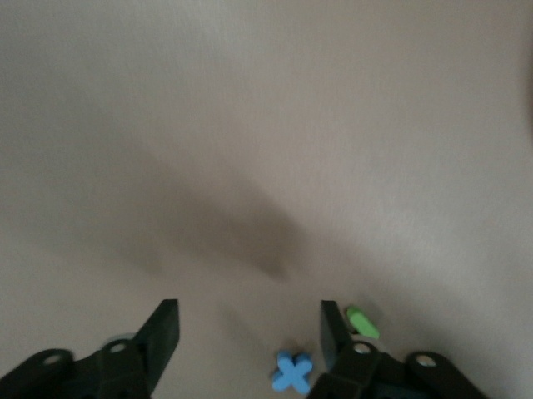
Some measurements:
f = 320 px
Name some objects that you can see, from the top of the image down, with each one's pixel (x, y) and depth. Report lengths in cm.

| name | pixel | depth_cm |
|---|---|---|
| green plastic piece | [356, 317] | 19.8 |
| blue x-shaped piece | [291, 372] | 20.3 |

